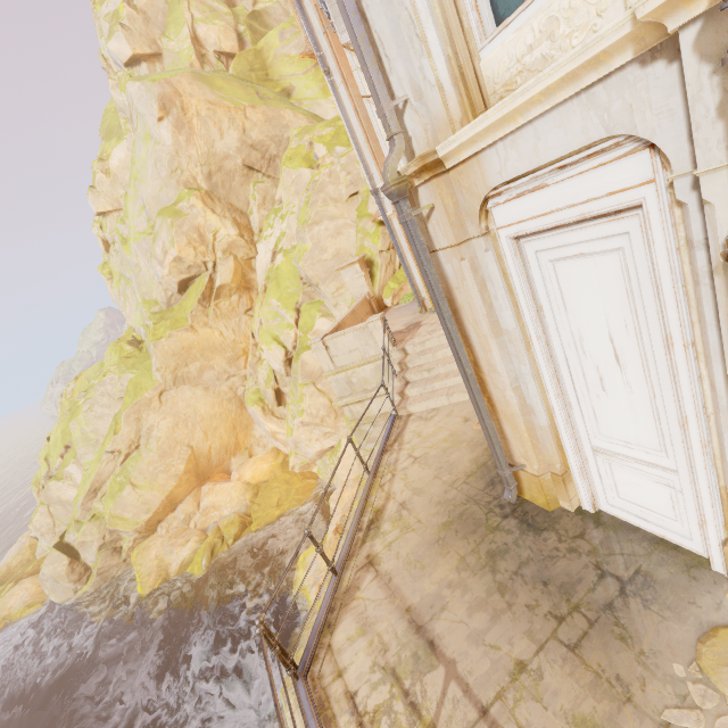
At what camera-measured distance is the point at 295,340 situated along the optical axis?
19.9m

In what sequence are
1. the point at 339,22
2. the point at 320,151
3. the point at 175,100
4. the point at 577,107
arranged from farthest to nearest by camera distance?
the point at 175,100, the point at 320,151, the point at 339,22, the point at 577,107

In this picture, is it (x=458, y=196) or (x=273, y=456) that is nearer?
(x=458, y=196)

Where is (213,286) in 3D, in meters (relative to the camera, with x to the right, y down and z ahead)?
(-9.03, -4.67, 21.80)

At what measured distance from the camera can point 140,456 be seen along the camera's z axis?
23000 mm

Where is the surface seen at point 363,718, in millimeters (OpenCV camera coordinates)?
(-6, 3666, 3766)

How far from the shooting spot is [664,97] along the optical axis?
2.13m

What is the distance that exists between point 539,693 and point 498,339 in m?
3.44

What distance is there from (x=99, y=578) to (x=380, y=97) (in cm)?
3048

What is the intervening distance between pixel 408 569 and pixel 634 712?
8.74 feet

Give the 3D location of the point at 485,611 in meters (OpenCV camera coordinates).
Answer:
(1.39, 2.85, 4.19)

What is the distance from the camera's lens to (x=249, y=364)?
2236 centimetres

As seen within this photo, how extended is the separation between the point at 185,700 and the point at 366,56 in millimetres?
21399

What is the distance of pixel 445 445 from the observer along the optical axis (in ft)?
24.2

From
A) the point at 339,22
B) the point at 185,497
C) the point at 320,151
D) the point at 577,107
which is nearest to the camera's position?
the point at 577,107

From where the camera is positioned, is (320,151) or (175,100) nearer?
(320,151)

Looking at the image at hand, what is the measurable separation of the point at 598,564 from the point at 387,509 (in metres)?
3.23

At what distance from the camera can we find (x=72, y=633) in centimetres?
2191

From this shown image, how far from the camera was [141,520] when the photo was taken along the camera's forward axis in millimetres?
22375

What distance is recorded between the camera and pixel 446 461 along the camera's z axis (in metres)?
6.91

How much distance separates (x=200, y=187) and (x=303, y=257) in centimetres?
823

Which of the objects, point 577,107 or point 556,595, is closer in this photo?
point 577,107

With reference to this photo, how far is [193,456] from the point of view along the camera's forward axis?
2406cm
